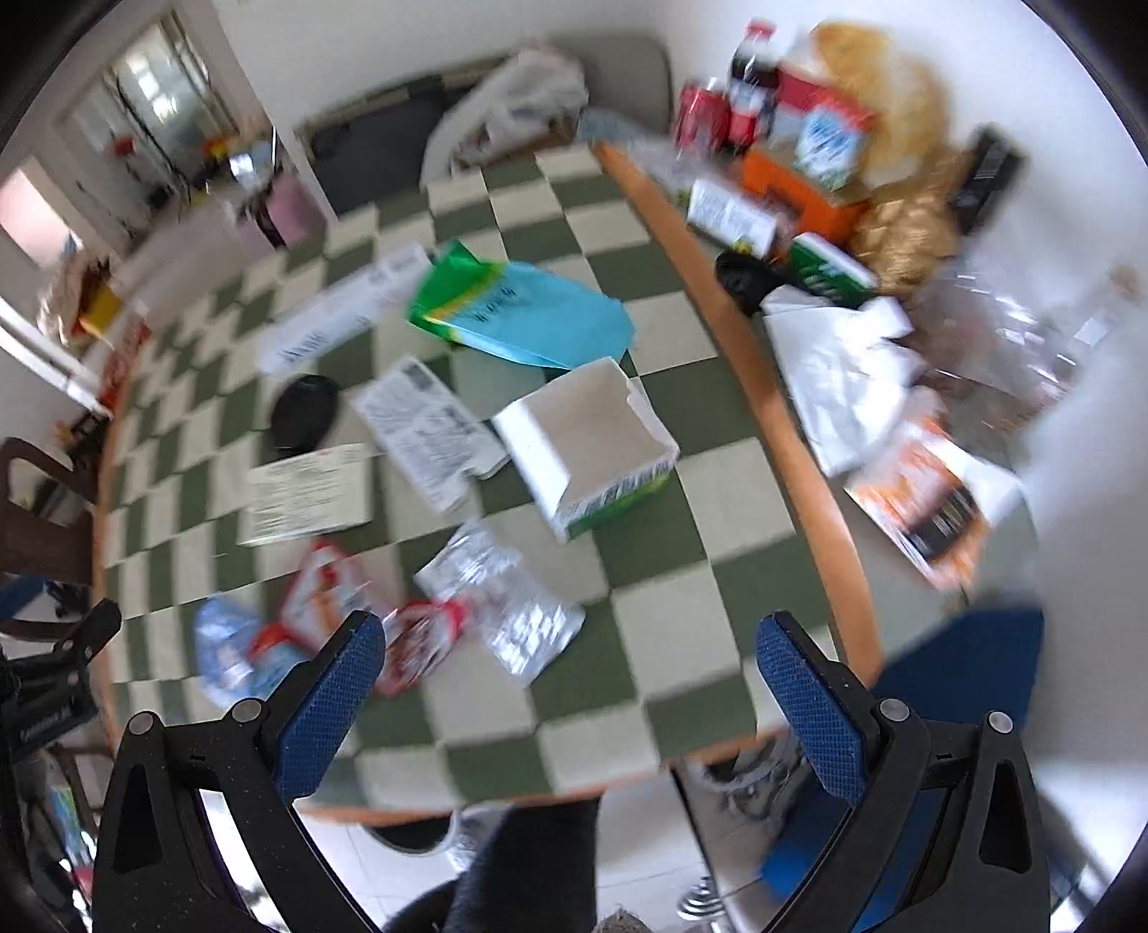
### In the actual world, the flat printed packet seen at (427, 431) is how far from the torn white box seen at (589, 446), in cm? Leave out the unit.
15.9

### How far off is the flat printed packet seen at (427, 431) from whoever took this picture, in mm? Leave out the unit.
342

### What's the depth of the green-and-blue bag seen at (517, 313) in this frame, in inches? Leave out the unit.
13.0

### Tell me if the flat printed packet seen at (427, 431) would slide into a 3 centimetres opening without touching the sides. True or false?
False.

